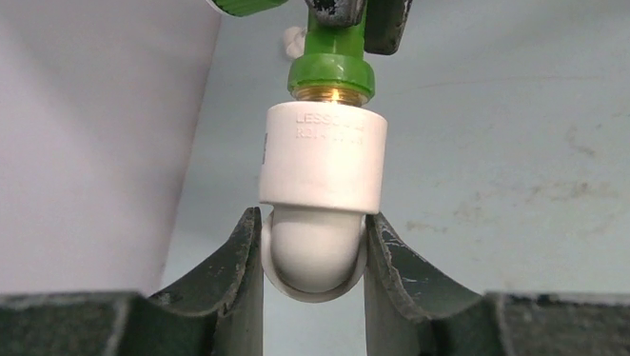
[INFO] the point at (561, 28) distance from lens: 409 millimetres
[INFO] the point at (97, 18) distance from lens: 611 millimetres
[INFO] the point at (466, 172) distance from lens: 442 millimetres
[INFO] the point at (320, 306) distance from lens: 520 millimetres
